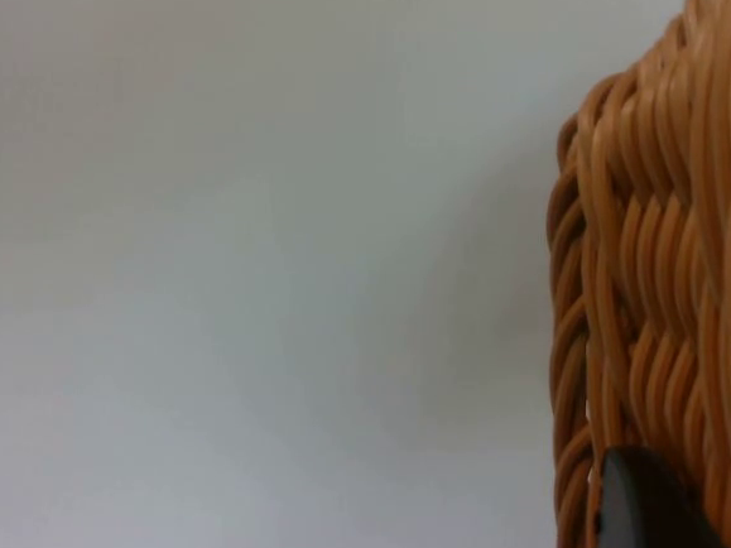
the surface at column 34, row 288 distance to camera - 8.6 in
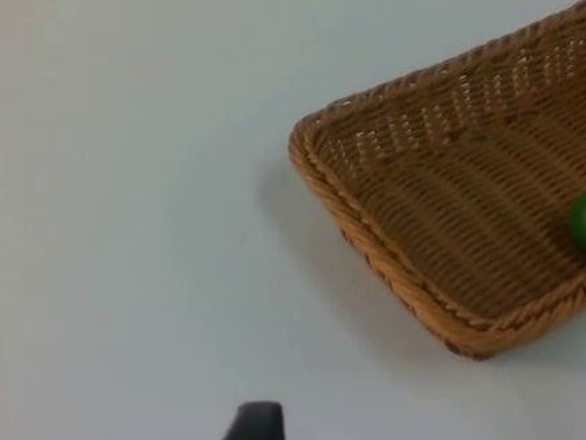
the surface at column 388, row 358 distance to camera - 18.0 in
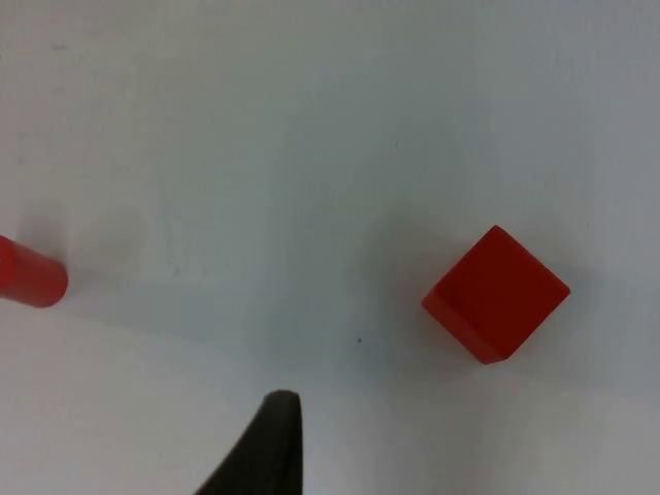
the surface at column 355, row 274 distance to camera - 14.4 in
